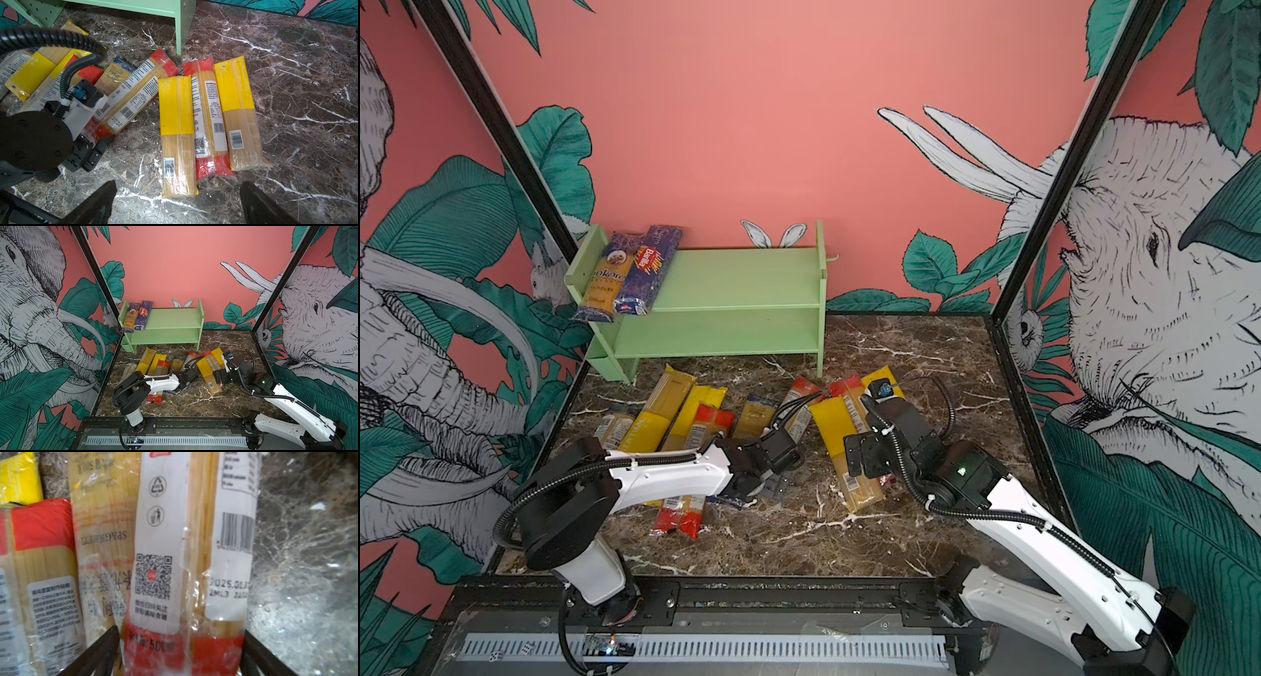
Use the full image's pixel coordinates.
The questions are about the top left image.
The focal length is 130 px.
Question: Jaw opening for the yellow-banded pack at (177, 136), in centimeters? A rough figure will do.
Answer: 8

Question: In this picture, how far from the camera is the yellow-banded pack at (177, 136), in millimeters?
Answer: 285

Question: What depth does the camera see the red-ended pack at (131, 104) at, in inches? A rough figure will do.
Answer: 12

